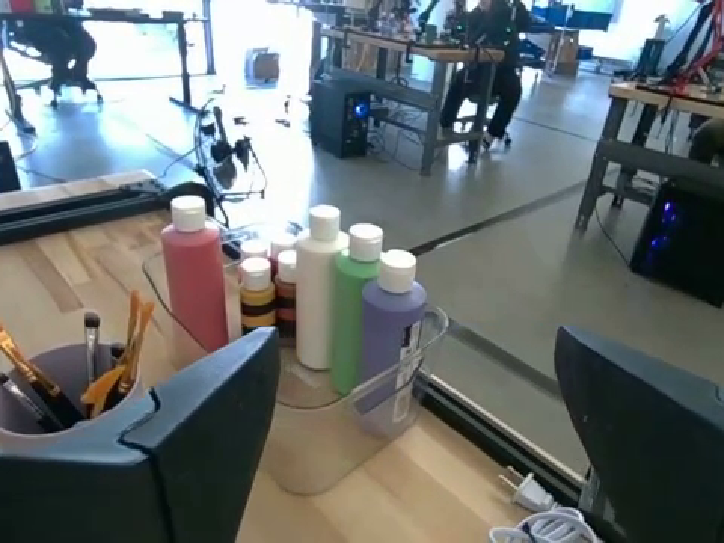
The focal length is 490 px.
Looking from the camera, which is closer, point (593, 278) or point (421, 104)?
point (593, 278)

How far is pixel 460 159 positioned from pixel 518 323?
2.080 m

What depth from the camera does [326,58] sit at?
3.872 m

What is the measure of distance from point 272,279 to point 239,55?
16.253ft

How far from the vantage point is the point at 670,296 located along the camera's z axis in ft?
7.499

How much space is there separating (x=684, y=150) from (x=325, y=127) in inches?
90.00

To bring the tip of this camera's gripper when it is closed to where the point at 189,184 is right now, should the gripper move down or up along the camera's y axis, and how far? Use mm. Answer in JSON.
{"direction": "up", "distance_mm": 156}

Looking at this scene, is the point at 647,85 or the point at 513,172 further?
the point at 513,172

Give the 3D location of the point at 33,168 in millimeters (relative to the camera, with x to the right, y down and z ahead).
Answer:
(-1863, -589, 2832)

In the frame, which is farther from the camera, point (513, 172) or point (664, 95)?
point (513, 172)

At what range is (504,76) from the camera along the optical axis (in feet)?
11.359

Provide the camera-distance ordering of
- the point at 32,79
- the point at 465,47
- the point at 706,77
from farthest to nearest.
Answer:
the point at 32,79 > the point at 465,47 > the point at 706,77

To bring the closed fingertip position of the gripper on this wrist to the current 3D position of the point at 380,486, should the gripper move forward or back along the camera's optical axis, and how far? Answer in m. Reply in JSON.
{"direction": "forward", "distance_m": 0.276}

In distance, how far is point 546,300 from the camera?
2140 millimetres

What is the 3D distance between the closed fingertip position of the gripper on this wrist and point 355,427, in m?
0.275

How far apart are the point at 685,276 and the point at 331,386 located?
2.474 meters

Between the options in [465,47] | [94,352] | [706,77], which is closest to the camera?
[94,352]

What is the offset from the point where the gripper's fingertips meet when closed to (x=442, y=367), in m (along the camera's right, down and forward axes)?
(0.275, 0.323, 1.623)

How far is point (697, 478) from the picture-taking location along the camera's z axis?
0.065 metres

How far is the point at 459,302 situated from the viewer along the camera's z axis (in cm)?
209.1

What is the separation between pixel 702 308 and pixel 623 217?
936 millimetres

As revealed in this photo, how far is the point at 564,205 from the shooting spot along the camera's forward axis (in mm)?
3107

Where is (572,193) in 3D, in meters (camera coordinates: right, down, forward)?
(1.463, -0.540, 3.308)

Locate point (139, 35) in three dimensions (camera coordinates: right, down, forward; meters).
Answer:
(-1.951, -2.079, 4.330)

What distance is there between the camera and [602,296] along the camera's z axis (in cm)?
221.7

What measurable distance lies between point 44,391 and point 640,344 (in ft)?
6.963

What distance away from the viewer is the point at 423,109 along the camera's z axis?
3279 millimetres
